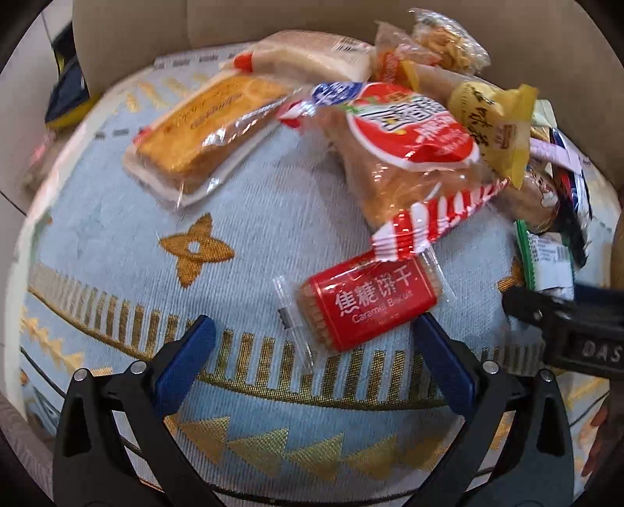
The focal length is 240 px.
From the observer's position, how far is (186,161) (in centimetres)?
12.0

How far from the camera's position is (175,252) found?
0.378 ft

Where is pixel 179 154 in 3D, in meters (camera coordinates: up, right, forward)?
(0.060, -0.080, 0.121)

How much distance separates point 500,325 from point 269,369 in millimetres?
131

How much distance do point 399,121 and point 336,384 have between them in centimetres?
12.5

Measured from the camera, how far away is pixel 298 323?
10.5cm

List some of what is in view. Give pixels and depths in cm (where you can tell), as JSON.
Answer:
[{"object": "small red caramel biscuit pack", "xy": [371, 304], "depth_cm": 9.8}, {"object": "red-and-white striped bread bag", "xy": [405, 155], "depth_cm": 8.9}, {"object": "light blue patterned cloth", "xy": [272, 203], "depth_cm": 12.7}, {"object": "clear-wrapped cake slice", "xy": [210, 129]}]

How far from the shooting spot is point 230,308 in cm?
10.6

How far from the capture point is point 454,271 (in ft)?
0.38

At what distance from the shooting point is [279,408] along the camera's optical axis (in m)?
0.09

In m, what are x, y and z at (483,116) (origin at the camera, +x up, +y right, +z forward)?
(0.082, 0.103, 0.099)

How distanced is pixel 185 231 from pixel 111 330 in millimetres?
76

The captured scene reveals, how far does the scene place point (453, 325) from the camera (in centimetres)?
10.6

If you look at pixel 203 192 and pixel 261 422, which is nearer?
pixel 261 422

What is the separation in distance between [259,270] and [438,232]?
0.271 feet

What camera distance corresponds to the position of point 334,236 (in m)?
0.12

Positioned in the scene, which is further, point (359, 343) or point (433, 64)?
point (433, 64)
